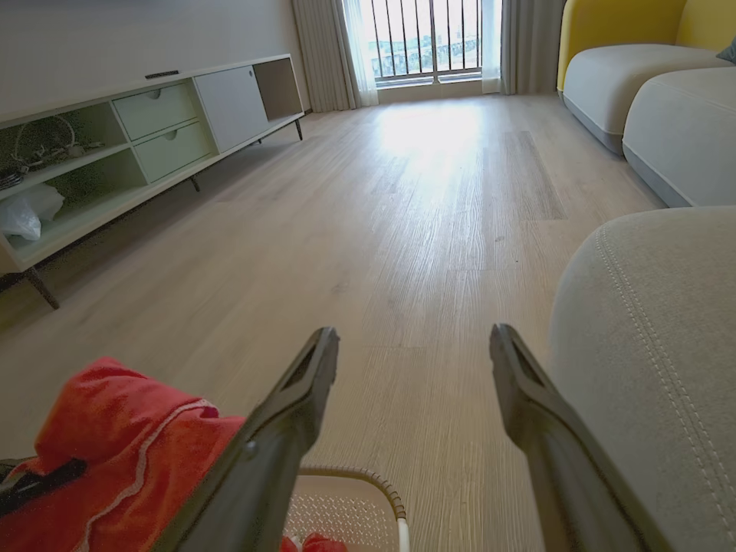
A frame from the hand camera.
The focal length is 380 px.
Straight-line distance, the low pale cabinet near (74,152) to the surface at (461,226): 124 cm.
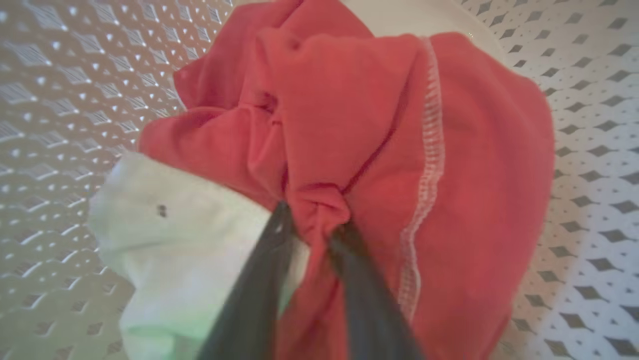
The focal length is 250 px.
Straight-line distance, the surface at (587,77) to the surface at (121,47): 21 cm.
